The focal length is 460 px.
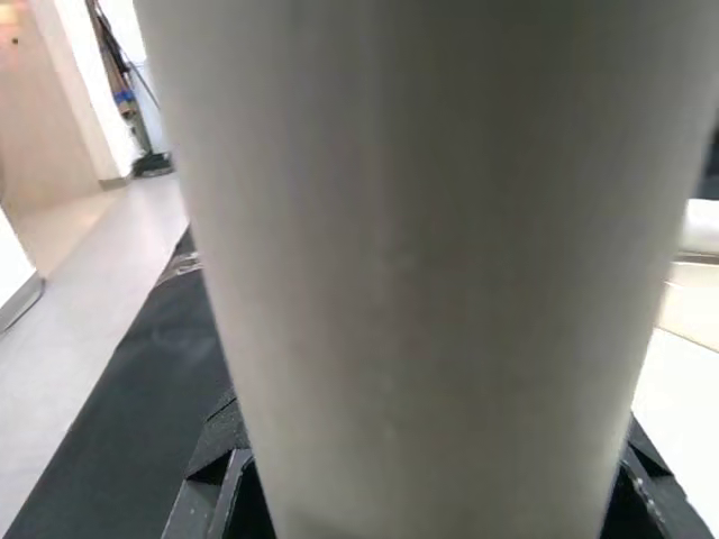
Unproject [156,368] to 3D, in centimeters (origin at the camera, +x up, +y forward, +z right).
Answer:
(-6.7, 29.6, -12.9)

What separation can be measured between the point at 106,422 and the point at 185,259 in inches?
7.98

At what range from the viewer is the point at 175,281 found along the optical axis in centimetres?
40.2

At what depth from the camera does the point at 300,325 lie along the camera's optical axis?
0.049m

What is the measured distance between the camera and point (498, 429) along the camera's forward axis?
0.051m

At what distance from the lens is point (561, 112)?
0.122 feet

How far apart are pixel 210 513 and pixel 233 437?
0.012 metres

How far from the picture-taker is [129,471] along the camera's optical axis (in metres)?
0.229

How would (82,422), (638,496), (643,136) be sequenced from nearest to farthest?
(643,136) → (638,496) → (82,422)

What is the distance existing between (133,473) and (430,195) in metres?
0.248

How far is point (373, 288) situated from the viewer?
0.147 feet

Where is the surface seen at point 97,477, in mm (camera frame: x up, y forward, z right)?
(-107, 229, -130)

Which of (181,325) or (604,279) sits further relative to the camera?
(181,325)

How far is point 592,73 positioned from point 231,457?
66mm

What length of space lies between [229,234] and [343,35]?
2.3 centimetres

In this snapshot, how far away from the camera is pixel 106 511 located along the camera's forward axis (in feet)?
0.696

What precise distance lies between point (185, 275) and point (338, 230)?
15.57 inches

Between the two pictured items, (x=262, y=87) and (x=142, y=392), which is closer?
(x=262, y=87)

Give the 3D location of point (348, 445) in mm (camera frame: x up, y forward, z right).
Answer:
(-22, 55, 0)

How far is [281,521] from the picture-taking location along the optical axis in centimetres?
6.5

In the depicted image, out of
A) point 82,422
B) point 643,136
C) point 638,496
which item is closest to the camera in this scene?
point 643,136

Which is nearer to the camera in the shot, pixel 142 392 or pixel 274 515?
pixel 274 515

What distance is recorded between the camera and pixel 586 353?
0.157 ft
